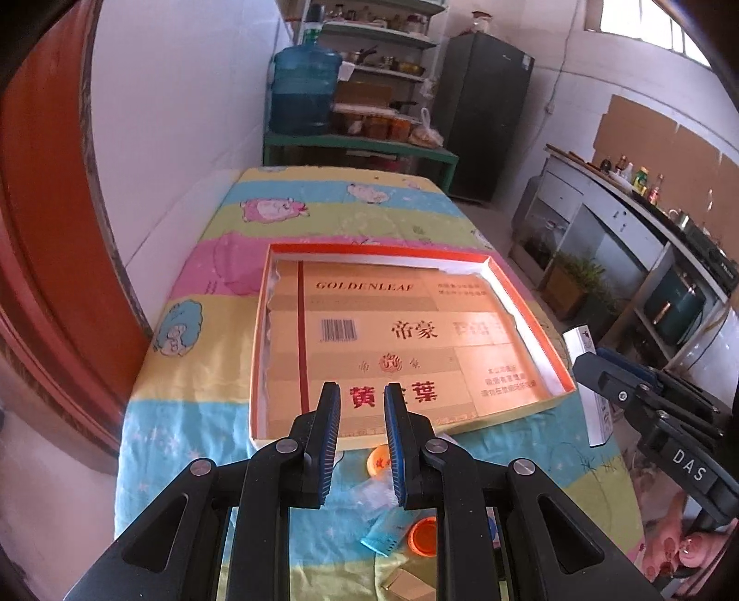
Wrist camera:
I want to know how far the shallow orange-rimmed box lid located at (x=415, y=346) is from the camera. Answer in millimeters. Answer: 276 mm
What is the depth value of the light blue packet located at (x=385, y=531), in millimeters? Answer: 149 mm
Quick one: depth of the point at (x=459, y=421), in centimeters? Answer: 19.1 cm
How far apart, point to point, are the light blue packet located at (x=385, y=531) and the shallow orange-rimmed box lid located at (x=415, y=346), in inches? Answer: 6.8 in
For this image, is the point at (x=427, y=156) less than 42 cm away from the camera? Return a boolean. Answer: false
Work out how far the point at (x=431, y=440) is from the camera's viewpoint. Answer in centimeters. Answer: 8.2 cm
